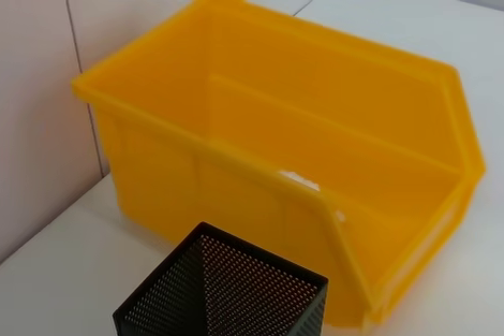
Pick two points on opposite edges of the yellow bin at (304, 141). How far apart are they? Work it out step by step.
Actual size: about 24.4 cm
Opposite edges: (117, 52), (456, 230)
Size in pixels = sqrt((456 - 117)^2 + (230 - 52)^2) = 383 px
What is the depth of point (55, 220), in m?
0.496
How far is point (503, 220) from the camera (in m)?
0.459
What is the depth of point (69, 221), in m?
0.494
